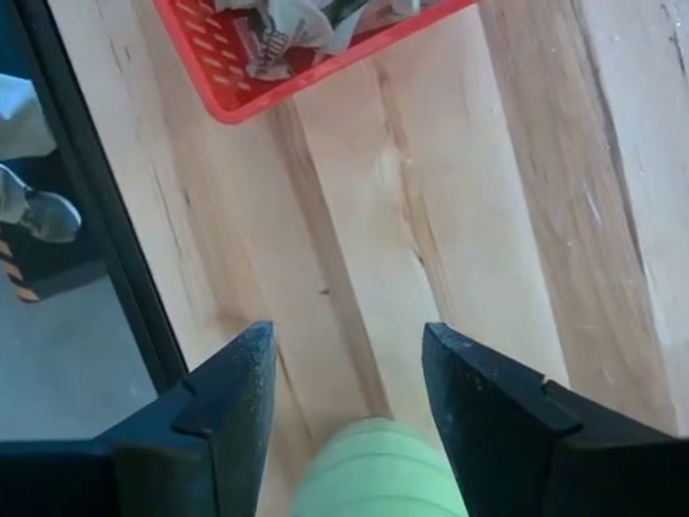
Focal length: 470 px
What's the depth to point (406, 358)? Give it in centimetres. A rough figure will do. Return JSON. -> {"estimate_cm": 23}
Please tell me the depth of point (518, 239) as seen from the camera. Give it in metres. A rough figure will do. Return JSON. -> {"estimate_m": 0.22}
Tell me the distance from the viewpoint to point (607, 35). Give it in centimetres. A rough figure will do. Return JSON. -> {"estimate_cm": 21}
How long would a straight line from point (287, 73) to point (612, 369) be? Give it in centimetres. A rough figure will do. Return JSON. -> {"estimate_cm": 21}
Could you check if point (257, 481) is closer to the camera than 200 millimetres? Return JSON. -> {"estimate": true}
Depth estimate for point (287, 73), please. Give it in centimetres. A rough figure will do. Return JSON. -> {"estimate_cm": 20}
